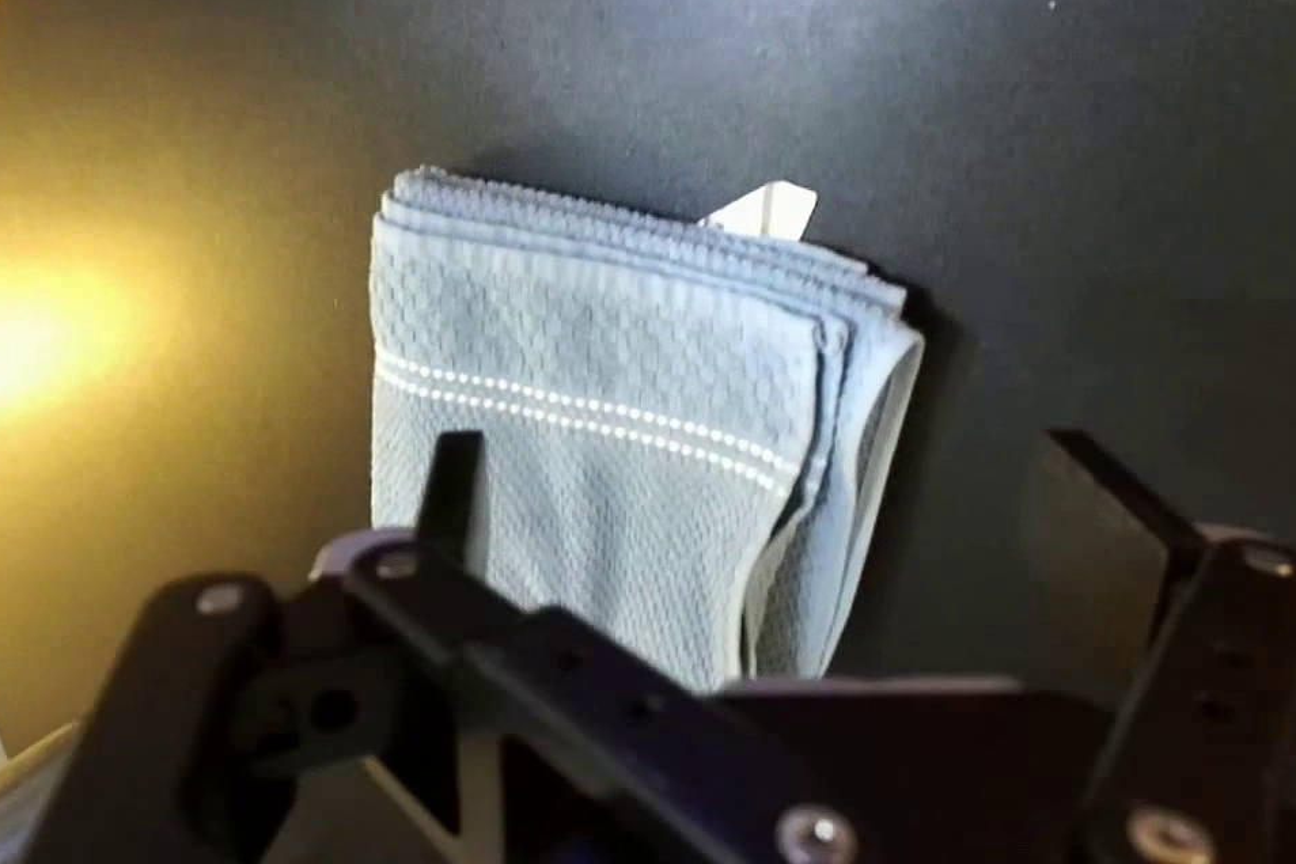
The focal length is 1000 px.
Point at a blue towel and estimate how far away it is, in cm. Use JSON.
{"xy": [671, 359], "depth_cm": 36.3}
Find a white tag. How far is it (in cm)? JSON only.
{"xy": [773, 209], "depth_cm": 35.8}
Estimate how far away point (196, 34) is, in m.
0.469
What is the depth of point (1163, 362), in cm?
31.2
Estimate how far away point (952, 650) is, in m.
0.375
